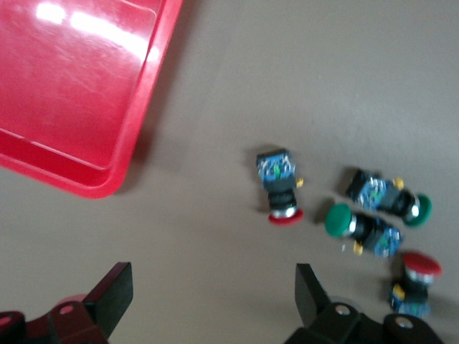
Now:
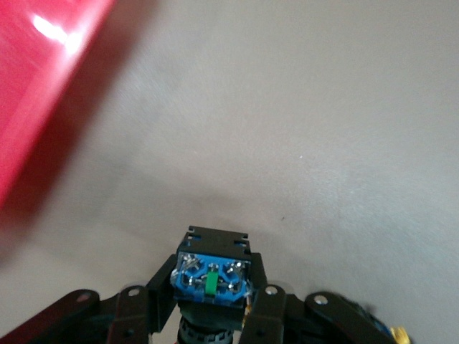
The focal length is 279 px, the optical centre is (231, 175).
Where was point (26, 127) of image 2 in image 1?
[147, 86]
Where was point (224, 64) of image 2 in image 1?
[259, 20]
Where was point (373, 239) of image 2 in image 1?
[375, 125]
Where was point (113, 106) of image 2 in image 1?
[190, 64]
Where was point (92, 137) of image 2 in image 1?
[179, 88]
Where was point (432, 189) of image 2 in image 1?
[413, 83]
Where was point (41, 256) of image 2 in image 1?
[159, 174]
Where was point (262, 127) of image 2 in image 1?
[291, 60]
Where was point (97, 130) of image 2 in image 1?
[182, 82]
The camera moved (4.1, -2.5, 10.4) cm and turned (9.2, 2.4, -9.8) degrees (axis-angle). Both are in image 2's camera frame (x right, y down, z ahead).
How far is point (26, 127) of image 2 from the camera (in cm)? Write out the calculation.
In image 1: (147, 86)
Lens distortion: small
Without the rotation = (147, 86) rotated by (-9.2, -2.4, 9.8) degrees = (150, 119)
Parallax in x = 150 − 26 = 124 px
Pixels from centre = 150 − 231 = -81 px
Depth = (focal length × move right − pixels from centre × move ahead) ÷ parallax = (279 × 4.1 − (-81) × 10.4) ÷ 124 = (1143.9 − (-842.4)) ÷ 124 = 1986.3 ÷ 124 = 16.0 cm
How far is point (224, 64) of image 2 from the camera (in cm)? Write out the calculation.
In image 1: (259, 20)
Lens distortion: small
Without the rotation = (259, 20) rotated by (-9.2, -2.4, 9.8) degrees = (266, 80)
Parallax in x = 266 − 224 = 42 px
Pixels from centre = 266 − 231 = 35 px
Depth = (focal length × move right − pixels from centre × move ahead) ÷ parallax = (279 × 4.1 − 35 × 10.4) ÷ 42 = (1143.9 − 364) ÷ 42 = 779.9 ÷ 42 = 18.6 cm
